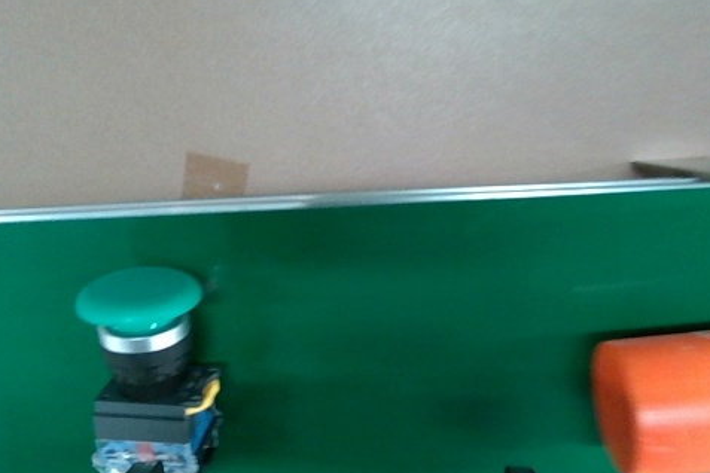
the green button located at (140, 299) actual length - 39 mm.
